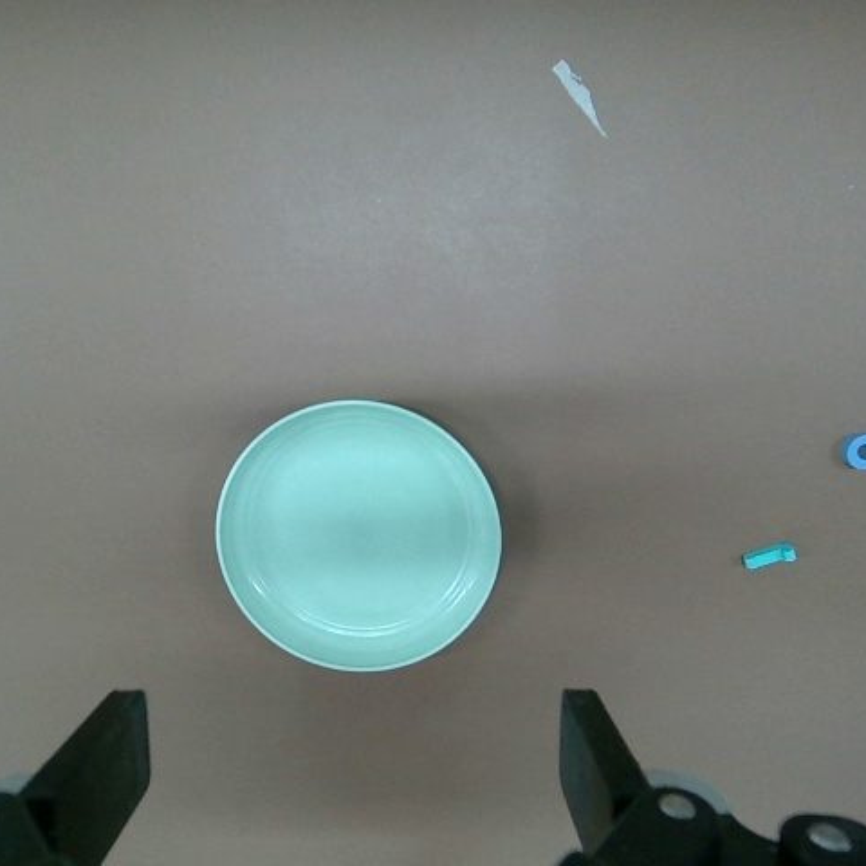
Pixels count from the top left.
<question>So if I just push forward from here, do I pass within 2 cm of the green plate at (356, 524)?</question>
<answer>No</answer>
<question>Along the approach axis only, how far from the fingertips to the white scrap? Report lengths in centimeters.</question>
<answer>30.1</answer>
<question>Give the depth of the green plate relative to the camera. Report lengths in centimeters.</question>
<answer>50.5</answer>
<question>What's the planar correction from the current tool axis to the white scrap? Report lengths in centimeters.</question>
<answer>right: 11.9 and up: 26.5</answer>
